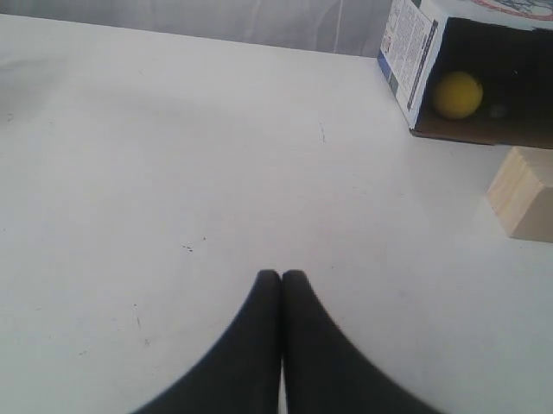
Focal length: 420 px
Compare the box near (412, 52) with the cube near (524, 194): which one is closer to the camera?

cube

From the camera's point of view, which is nearer: the ball near (457, 94) or the point at (46, 218)?

point at (46, 218)

Work out how far the point at (370, 380) is from the camera's viewpoint. [cm] Digits only.

7

Is the camera more than 25cm away from the point at (273, 236)? Yes or no?

Yes.

What is the depth value of the point at (384, 380), in cm? Digits only.

7

Estimate the real-world distance between the box near (412, 52) and the point at (384, 380). [cm] Digits only.

49

In this picture, how far from the camera is the point at (541, 122), in cm? Digits only.

54

